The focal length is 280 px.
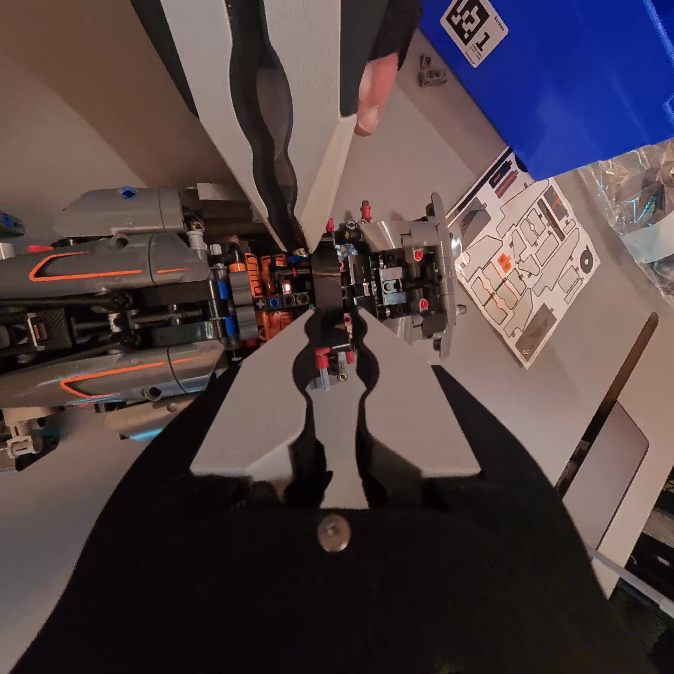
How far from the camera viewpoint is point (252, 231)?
165mm

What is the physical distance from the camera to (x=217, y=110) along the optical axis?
109 mm

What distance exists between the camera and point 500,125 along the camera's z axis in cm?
23.5

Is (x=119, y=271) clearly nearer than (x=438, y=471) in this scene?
No

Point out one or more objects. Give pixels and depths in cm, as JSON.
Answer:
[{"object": "silver flat stand", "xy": [613, 467], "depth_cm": 32.3}, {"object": "blue bin", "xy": [583, 91], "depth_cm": 18.4}, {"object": "sticker sheet", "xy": [521, 277], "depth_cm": 26.2}]

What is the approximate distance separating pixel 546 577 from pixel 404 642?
0.090 ft

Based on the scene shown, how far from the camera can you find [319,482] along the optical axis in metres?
0.206

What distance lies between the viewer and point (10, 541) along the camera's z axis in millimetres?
150

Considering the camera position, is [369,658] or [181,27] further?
[181,27]

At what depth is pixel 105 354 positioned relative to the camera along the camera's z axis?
115 mm

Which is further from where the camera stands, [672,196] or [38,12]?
[672,196]

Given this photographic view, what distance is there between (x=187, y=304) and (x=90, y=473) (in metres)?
0.126

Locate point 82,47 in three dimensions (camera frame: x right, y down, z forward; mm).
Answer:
(-134, -153, 149)

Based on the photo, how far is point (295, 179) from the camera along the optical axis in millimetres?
120

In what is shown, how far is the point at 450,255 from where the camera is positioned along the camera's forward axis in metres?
0.190

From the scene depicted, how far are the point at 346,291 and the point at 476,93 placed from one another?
0.679ft

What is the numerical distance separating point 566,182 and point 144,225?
1.169 feet

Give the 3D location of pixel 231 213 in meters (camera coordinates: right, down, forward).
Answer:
(-0.056, -0.065, 0.150)
